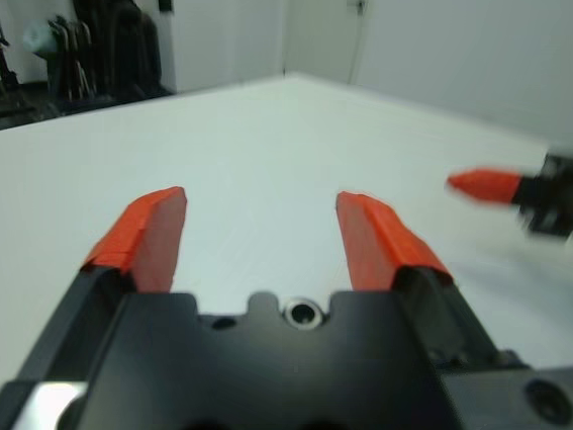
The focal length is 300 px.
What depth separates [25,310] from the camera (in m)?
0.194

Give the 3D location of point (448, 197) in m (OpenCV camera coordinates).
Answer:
(0.209, -0.022, 0.412)

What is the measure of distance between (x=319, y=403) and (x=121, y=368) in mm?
32

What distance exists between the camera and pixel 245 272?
25.8 centimetres

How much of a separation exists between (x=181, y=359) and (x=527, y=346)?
0.278 meters

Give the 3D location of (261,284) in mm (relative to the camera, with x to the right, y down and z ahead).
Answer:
(-21, 57, 247)

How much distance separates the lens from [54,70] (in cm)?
182.8

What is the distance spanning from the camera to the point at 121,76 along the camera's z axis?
1980 mm

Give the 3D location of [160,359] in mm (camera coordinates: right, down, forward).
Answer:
(-21, 24, 49)

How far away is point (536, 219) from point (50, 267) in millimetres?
391

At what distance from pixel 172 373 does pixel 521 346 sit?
0.276m

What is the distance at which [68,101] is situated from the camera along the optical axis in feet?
6.280

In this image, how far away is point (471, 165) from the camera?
0.512 m

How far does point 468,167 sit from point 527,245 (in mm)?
198

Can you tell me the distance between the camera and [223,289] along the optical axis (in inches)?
9.40

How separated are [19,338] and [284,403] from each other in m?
0.221

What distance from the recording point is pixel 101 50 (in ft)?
6.152

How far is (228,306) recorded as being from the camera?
8.91 inches
